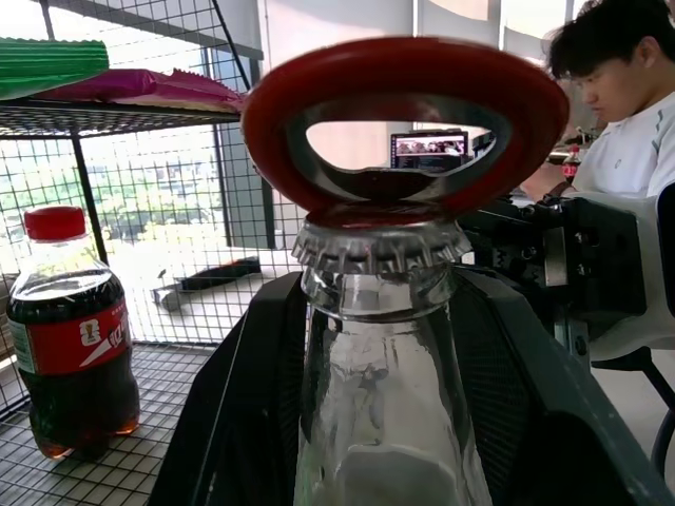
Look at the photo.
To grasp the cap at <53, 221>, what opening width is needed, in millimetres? 20 mm
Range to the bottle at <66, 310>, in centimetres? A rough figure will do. 24 cm
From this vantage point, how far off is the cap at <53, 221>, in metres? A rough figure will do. 0.23 m
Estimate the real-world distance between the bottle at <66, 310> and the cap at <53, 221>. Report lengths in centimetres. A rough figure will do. 5 cm
